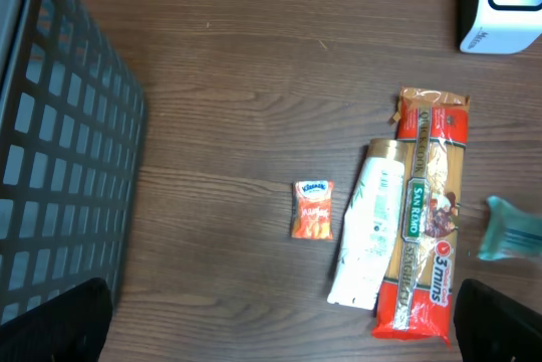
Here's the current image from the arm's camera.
Which way is the teal packet from the fingertips, left or right, and how far (centimeters)? Reply in plain English.
About 29.4 centimeters right, I think.

How far must the jaws travel forward to reach the level of the teal packet (centimeters)? Reply in plain English.
Estimated 25.4 centimeters.

